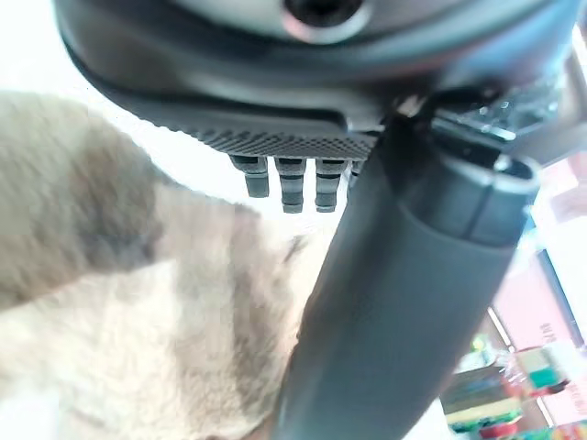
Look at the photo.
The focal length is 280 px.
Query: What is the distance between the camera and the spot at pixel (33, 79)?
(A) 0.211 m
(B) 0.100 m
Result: (B)
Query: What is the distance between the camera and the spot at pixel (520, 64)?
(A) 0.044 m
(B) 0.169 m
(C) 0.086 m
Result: (A)
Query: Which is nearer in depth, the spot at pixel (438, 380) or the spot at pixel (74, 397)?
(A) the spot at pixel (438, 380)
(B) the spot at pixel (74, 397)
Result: (A)
